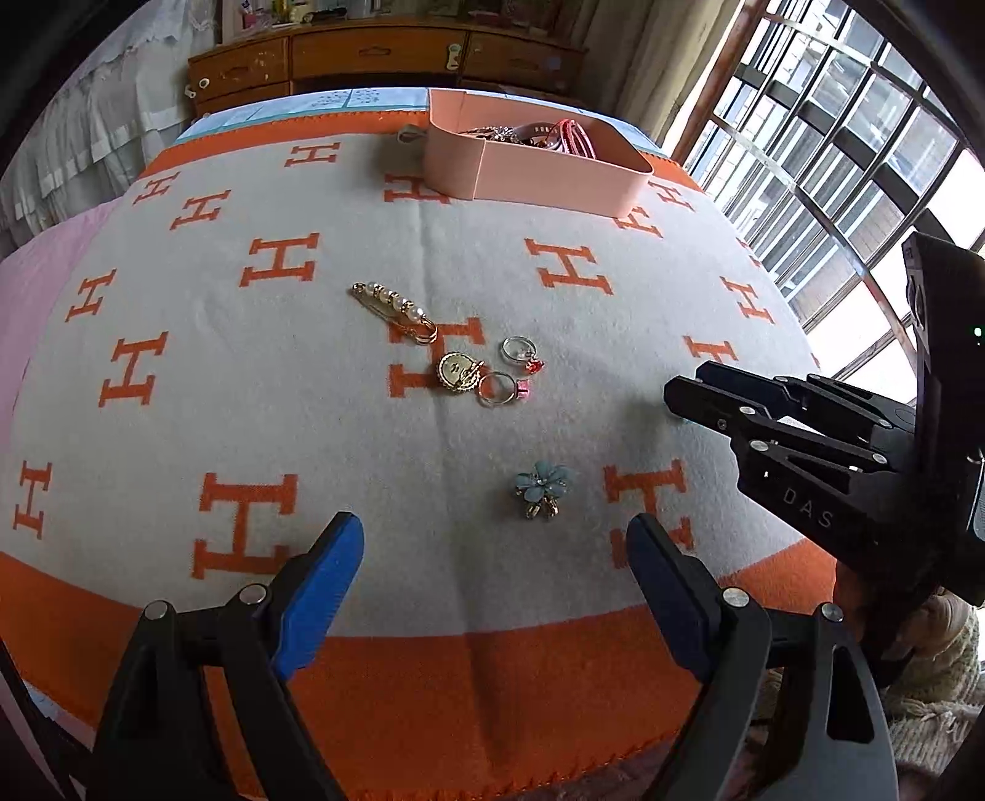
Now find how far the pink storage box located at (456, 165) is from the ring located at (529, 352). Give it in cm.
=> about 14.2cm
